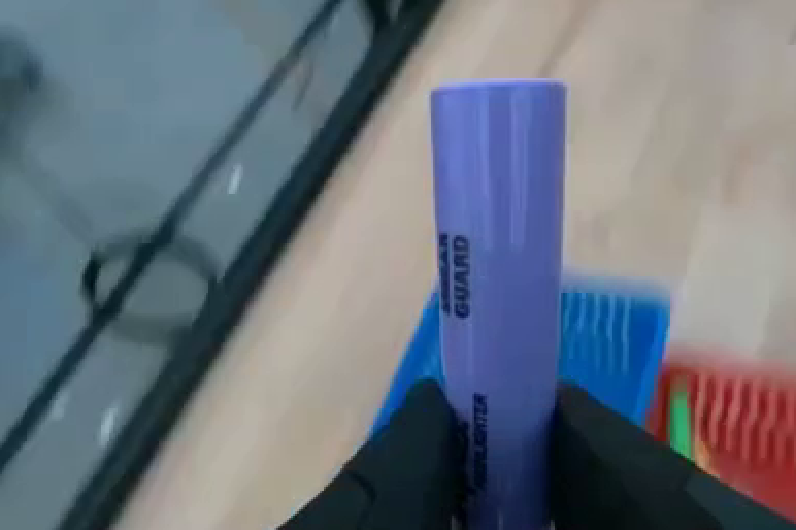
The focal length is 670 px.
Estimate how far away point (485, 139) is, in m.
0.079
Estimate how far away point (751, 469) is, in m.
0.293
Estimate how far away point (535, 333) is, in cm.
8.5
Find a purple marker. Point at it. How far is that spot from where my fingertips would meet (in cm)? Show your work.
Where the fingertips would meet: at (490, 408), depth: about 11.0 cm
Purple marker: at (498, 118), depth: about 7.8 cm
Forward = object depth - fingertip depth = 7.8 - 11.0 = -3.2 cm
Right of the fingertips: about -0.2 cm
Down from the fingertips: about -3.9 cm
Straight-line distance = sqrt(forward^2 + right^2 + down^2) = sqrt((-3.2)^2 + (-0.2)^2 + (-3.9)^2) = 5.0 cm
